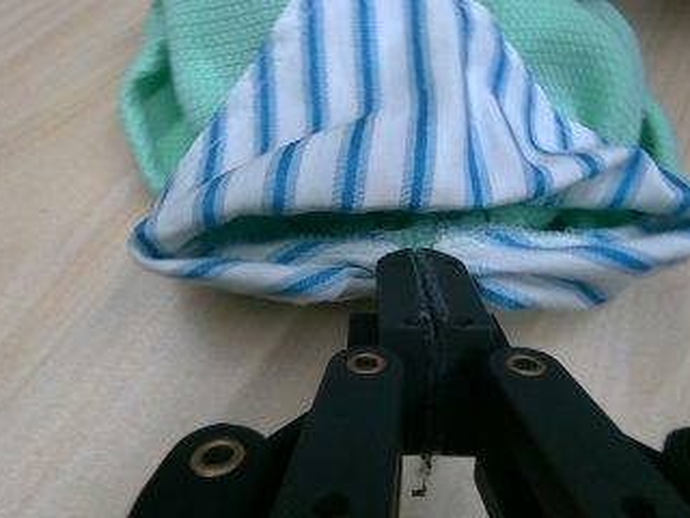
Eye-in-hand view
Relative to the camera, point (367,167) sits at a depth of 9 cm.
From the camera's viewpoint, the closer of point (307,236) and point (678,450) is point (678,450).
The camera sees point (37,421) at a depth of 12 cm.
From the camera, point (587,113) is more distant than point (486,378) by 5 cm.
The 3D distance between point (37,421) and point (486,378) comes to 11 cm.
From the lens, point (445,223) is about 10 cm away.
Taking depth into account, point (307,236) and point (678,450) are 8 cm apart.
